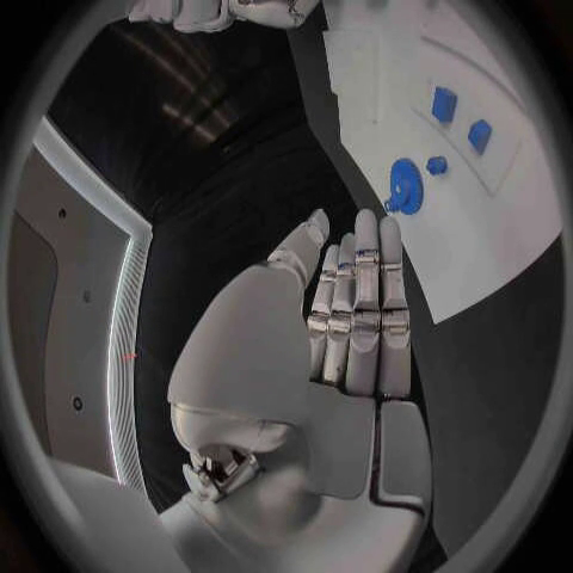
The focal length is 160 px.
- Which one is closer up, the spot at column 364, row 199 or the spot at column 258, row 190? Use a full sentence.
- Out of the spot at column 364, row 199 and the spot at column 258, row 190, closest to the camera is the spot at column 364, row 199.
- farther from camera: the spot at column 170, row 203 than the spot at column 384, row 152? True or false?
- true
- Along the viewing direction, how far away is the spot at column 273, row 137, in centimetres? Use a full sentence.
- From where the picture was taken, the spot at column 273, row 137 is about 125.9 centimetres away.
- How far are the spot at column 364, row 199 and the spot at column 384, row 188 from each other, in centimetres? Use a full sentence.
- The 3D distance between the spot at column 364, row 199 and the spot at column 384, row 188 comes to 14.2 centimetres.
- Would you say the spot at column 384, row 188 lies more than 20 centimetres from where the camera is? True or false?
- true
